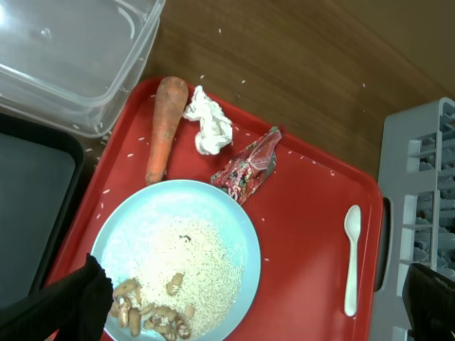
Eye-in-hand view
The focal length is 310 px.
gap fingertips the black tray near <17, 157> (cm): 31
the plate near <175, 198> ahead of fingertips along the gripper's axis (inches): 9
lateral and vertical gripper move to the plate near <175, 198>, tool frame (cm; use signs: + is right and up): [-9, -11]
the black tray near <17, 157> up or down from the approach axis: down
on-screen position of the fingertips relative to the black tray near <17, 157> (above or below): below
